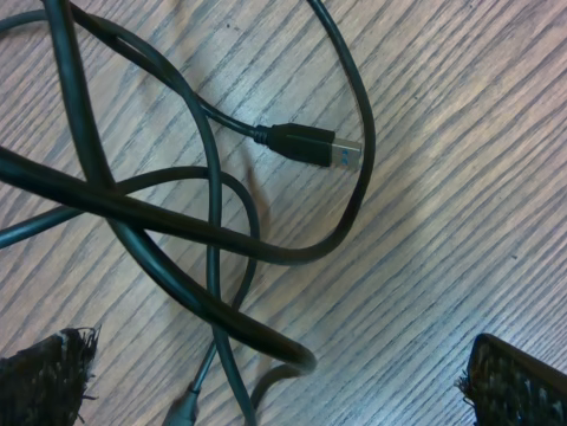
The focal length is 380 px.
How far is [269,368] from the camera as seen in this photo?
0.188m

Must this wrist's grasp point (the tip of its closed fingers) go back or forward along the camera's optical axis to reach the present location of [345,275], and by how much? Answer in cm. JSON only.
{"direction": "forward", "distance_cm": 8.9}

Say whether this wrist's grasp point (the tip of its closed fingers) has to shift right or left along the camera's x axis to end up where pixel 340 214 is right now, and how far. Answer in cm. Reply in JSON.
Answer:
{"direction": "right", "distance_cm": 2.7}

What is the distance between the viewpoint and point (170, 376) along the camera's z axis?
0.189m

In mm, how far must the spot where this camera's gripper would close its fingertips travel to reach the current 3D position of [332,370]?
105

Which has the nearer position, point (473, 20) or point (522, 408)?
point (522, 408)

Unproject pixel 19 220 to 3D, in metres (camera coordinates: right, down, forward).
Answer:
(-0.128, 0.004, 0.185)

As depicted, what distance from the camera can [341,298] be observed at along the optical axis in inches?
7.28

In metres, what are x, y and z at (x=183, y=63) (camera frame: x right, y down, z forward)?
(-0.046, -0.070, 0.178)

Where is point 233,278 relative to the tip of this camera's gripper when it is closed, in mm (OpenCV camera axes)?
(-24, -3, 90)

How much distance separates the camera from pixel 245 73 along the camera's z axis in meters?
0.178

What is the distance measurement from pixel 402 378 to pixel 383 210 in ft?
0.273

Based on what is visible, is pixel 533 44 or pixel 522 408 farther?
pixel 533 44

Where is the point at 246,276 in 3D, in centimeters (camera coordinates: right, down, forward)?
(-1.8, 3.0, 18.3)

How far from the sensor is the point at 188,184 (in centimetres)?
18.2

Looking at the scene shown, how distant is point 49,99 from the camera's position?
0.180m

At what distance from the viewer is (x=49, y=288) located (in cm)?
18.7

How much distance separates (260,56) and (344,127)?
2.00 inches

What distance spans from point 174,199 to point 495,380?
0.146m

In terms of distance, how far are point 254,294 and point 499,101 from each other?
0.481ft

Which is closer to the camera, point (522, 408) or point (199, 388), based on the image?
point (522, 408)

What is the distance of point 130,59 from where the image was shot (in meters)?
0.178

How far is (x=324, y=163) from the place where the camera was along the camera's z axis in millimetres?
176

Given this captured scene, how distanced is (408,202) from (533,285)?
73mm

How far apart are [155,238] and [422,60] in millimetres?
150
